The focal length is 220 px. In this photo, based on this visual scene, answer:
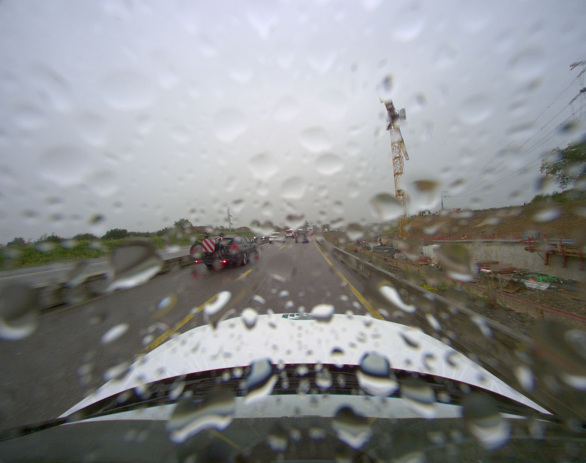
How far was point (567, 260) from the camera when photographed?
26806 mm

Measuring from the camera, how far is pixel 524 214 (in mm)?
43240

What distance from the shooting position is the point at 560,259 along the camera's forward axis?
27615 mm

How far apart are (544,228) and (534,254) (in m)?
7.46

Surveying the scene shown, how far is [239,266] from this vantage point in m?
8.80

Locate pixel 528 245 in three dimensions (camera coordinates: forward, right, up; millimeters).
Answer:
(32257, 33998, -2244)

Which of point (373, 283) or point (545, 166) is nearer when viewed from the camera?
point (373, 283)

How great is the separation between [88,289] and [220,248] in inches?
147

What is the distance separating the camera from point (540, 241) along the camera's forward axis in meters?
30.0

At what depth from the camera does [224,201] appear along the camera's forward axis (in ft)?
27.4

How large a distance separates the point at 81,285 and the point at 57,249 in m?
20.5

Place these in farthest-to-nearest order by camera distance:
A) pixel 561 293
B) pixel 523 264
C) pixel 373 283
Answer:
pixel 523 264 > pixel 561 293 > pixel 373 283

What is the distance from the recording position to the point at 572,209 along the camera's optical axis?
3470 centimetres

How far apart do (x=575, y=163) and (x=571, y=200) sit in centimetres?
1316

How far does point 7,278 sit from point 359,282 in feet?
46.3

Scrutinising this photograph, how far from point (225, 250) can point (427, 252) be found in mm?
48916

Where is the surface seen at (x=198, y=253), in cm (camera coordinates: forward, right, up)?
(812, -366, -84)

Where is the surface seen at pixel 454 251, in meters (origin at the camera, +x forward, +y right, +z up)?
(39.86, 28.72, -3.76)

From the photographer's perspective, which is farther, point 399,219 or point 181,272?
point 399,219

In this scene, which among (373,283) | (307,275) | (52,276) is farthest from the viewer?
(52,276)

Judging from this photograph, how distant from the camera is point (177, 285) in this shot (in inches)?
303

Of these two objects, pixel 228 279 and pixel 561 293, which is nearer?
pixel 228 279

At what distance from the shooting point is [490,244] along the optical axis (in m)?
39.6
